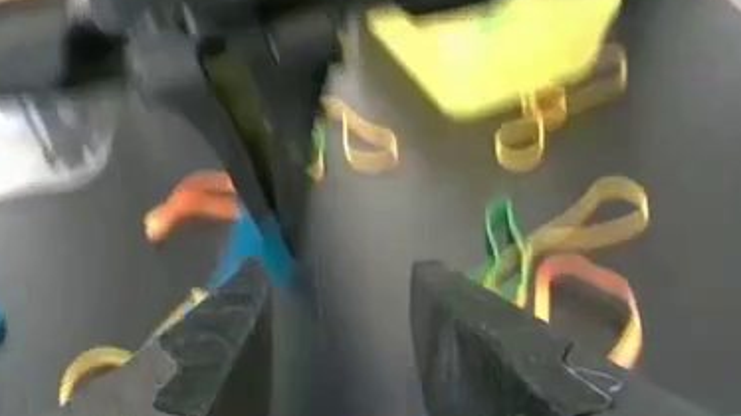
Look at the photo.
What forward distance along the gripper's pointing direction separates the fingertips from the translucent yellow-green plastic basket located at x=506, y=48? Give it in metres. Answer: 0.29
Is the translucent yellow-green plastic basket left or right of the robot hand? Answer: right
